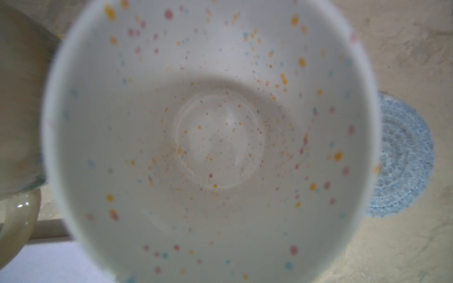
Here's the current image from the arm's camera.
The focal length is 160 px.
How much farther forward along the gripper's pointing direction is the grey-blue woven round coaster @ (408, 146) than the fingertips? Use a full sentence.

For the fingertips to be even with the grey-blue woven round coaster, the arm must advance 0.063m.

How should I move, left or right, to get my gripper in line with the grey-blue woven round coaster? Use a full sentence.

To line up with the grey-blue woven round coaster, the gripper must shift right.

